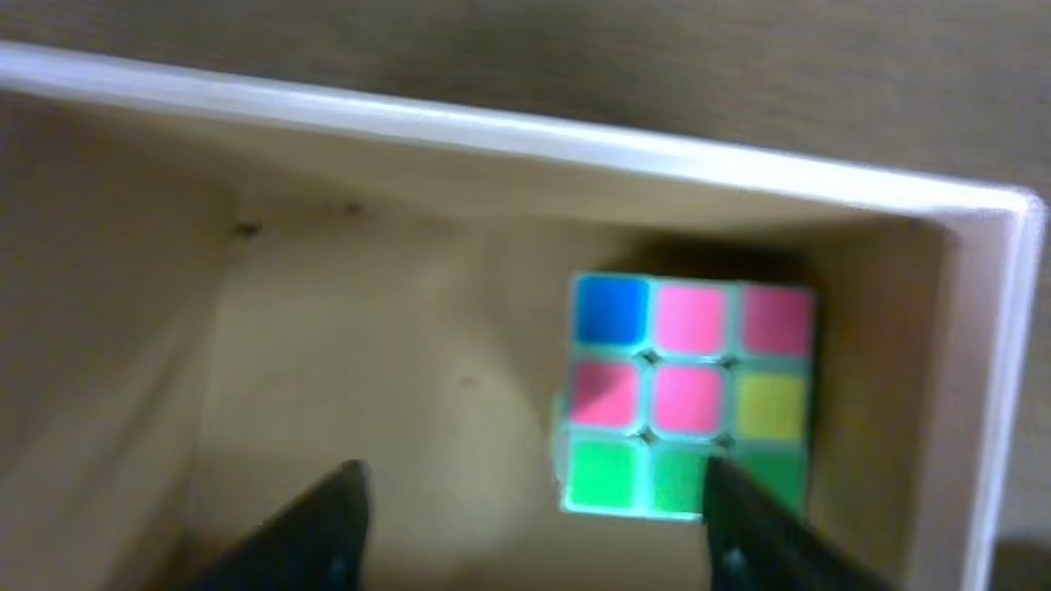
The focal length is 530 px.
> gripper aperture needed for the colour cube?
(A) 29.8 centimetres (B) 9.7 centimetres (C) 17.0 centimetres (D) 5.5 centimetres
D
> How far is the colour cube from where the picture was taken?
(A) 12.2 centimetres (B) 6.1 centimetres
A
> How much distance separates the camera from the container?
(A) 34.3 centimetres (B) 18.7 centimetres
B
> what's the real distance the colour cube near <687, 384> to the container near <293, 251>
(A) 14.0 centimetres (B) 4.1 centimetres (C) 7.5 centimetres
A
